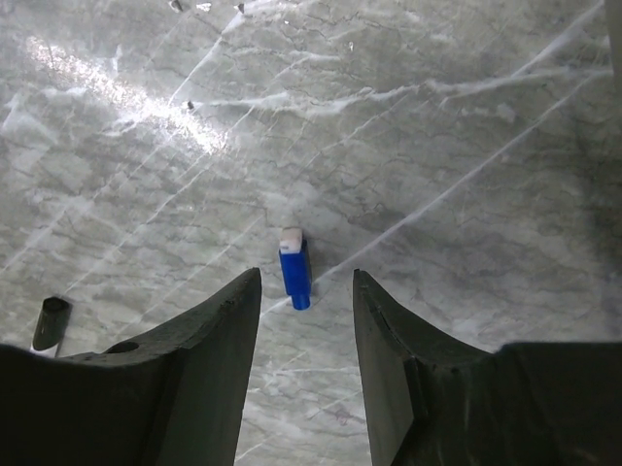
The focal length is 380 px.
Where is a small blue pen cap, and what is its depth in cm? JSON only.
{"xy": [293, 245], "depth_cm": 17.0}
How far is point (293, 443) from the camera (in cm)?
24.6
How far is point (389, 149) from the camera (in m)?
0.159
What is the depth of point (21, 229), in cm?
18.7
